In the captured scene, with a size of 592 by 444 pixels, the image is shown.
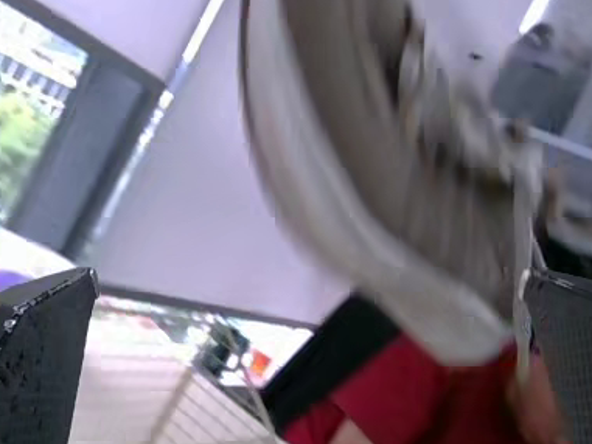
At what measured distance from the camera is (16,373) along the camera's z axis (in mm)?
69

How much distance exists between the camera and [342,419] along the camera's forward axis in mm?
1030

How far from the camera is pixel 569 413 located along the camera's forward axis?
0.093 m

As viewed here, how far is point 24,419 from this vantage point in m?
0.071

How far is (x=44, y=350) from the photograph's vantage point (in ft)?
0.257

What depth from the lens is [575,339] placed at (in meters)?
0.092
